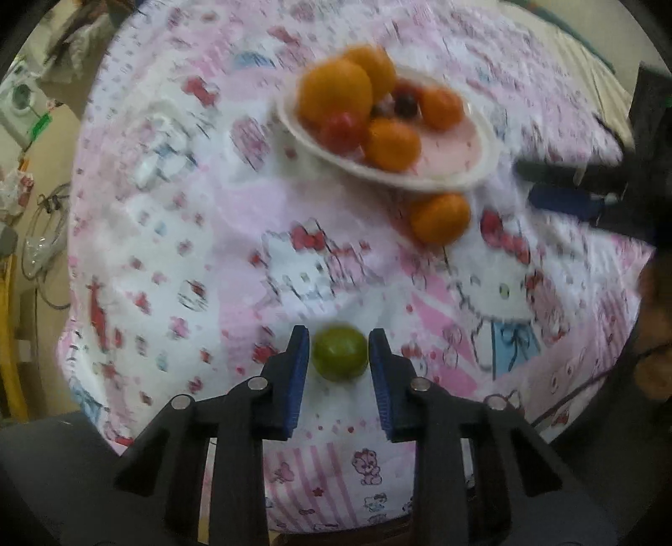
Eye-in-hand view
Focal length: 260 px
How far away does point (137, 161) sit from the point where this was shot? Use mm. Its depth is about 143 millimetres.
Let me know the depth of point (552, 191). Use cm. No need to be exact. The depth is 13 centimetres.
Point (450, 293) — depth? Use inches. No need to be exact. Looks like 7 inches.
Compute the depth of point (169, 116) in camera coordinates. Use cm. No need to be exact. That's 16 centimetres.
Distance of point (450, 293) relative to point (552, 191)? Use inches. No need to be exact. 4 inches or so.
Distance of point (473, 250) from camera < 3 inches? no
